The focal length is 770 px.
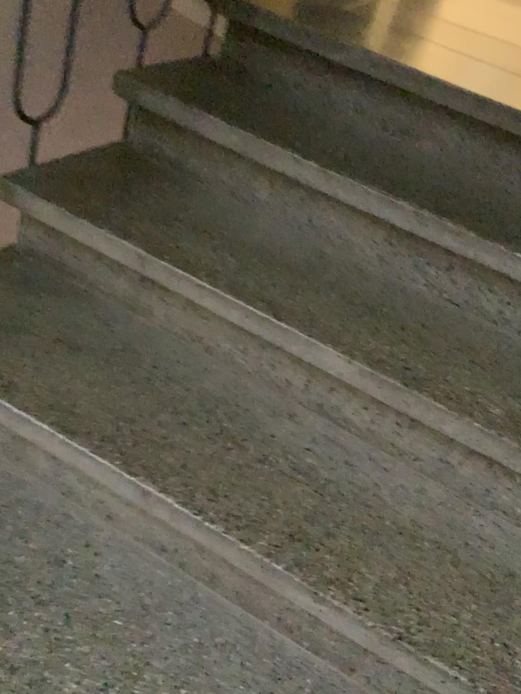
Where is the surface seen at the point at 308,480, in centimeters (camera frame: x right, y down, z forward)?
(7, 21, 120)

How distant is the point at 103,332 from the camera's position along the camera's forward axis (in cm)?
138

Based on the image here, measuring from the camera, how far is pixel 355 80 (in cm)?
170

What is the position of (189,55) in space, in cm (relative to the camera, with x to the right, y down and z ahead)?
(-21, -85, 221)

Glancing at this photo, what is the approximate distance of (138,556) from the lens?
1.20m

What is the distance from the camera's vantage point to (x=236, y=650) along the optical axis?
3.65 feet

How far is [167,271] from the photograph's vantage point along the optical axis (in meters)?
1.31

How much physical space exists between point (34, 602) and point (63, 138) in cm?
163

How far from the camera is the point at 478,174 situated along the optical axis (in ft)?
5.23

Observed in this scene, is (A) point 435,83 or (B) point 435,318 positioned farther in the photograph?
(A) point 435,83

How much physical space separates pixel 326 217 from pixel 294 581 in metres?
0.74

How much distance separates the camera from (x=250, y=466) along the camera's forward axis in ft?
3.92

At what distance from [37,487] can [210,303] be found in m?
0.41

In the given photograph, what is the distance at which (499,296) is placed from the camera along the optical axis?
1441mm

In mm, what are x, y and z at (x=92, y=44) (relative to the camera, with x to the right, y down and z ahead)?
(-501, -902, 2259)

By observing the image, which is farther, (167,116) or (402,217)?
(167,116)

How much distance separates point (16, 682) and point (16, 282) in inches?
28.9

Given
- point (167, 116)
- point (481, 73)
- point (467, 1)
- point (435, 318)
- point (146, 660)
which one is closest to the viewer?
point (146, 660)

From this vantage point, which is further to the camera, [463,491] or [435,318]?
[435,318]

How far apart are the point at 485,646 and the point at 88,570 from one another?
571 mm

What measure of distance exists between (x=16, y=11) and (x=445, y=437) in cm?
134

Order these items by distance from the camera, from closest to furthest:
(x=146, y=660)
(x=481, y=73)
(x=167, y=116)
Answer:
(x=146, y=660) → (x=167, y=116) → (x=481, y=73)

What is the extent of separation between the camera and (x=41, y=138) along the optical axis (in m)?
2.30
